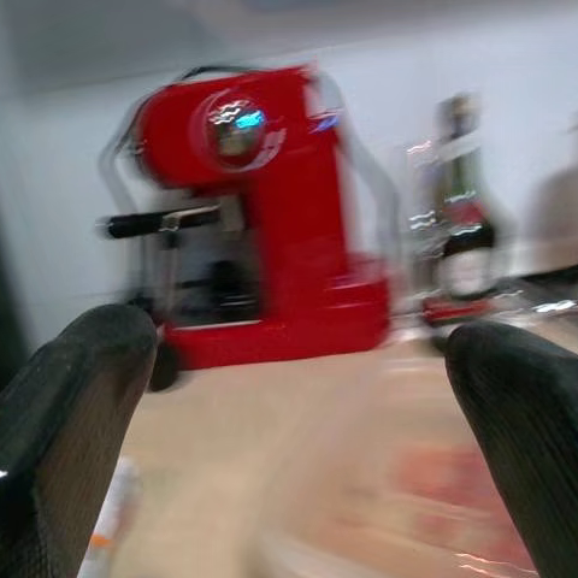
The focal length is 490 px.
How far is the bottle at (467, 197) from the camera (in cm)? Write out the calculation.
True size: about 5.6 cm
Endpoints: (436, 197), (484, 197)
Size in the image = 484 - 436 = 48 px
Depth = focal length * true size / size in the image = 490 * 5.6 / 48 = 57.2 cm
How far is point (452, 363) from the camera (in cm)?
9.7
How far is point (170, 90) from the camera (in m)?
0.463
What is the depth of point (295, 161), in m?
0.466
